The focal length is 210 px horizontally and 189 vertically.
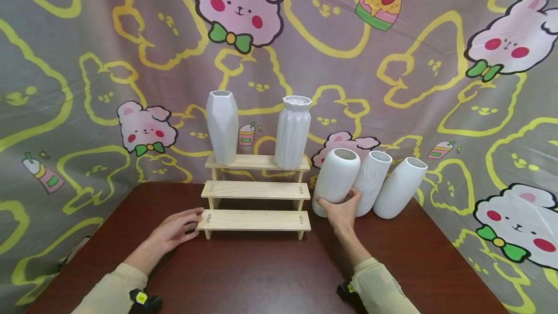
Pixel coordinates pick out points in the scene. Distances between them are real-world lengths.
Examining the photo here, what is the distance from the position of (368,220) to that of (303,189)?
0.254 meters

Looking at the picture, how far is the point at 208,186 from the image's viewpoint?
577mm

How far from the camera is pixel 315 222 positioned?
0.610 metres

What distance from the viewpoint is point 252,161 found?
1.940 ft

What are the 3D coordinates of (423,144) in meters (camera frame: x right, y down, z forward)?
(0.442, -0.041, 0.629)

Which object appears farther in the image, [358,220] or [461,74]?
[358,220]

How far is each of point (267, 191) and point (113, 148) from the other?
0.422 metres

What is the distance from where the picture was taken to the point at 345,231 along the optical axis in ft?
1.585

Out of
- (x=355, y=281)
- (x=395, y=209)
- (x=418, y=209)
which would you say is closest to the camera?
(x=355, y=281)

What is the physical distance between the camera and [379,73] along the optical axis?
0.484 metres

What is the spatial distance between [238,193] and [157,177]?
1.168ft

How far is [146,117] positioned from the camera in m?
0.595

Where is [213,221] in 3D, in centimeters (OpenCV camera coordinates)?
(-17.3, 18.7, 54.2)

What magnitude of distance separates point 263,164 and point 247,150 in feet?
0.292

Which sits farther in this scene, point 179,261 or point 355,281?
point 179,261

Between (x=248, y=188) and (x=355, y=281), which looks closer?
(x=355, y=281)

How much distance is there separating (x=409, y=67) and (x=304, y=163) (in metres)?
0.360

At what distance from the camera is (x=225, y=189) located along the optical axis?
0.570 metres

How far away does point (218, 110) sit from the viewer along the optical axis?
0.460 metres

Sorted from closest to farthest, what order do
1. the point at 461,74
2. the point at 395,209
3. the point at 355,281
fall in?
the point at 355,281 → the point at 461,74 → the point at 395,209

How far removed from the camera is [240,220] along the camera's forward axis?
550 millimetres

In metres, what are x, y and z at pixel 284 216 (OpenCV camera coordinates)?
(0.014, 0.186, 0.576)

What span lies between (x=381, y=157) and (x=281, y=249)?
38.0cm
